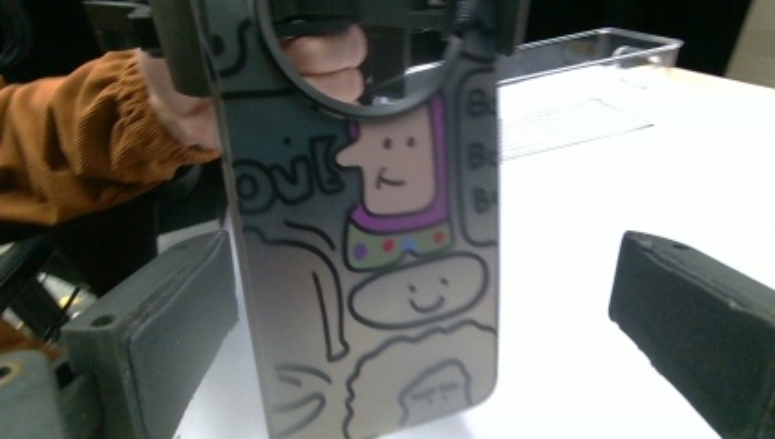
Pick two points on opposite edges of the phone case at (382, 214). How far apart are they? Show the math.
True span ~ 6.4 cm
Endpoints: (234, 220), (495, 211)
Span in pixels = sqrt((495 - 234)**2 + (220 - 211)**2) = 261 px
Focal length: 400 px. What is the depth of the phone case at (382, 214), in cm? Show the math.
Distance = focal length * true span / span in pixels = 400 * 6.4 / 261 = 9.8 cm
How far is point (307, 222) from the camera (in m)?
0.09
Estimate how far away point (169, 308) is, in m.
0.08
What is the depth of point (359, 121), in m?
0.09
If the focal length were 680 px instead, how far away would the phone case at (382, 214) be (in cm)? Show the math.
Distance = focal length * true span / span in pixels = 680 * 6.4 / 261 = 16.7 cm
